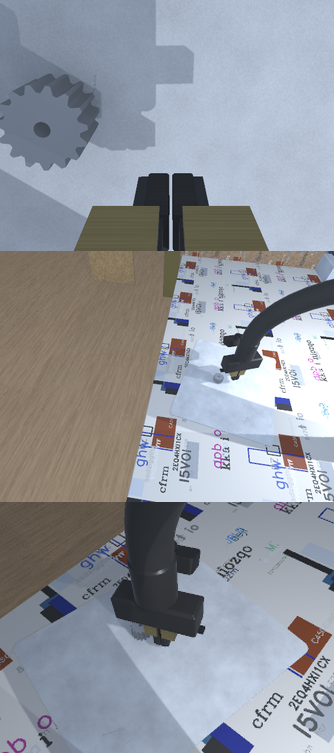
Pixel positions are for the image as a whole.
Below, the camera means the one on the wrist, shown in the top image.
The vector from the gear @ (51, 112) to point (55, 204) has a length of 57 mm.
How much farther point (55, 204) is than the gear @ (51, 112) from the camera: 38 mm.
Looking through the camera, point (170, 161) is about 136 mm away.
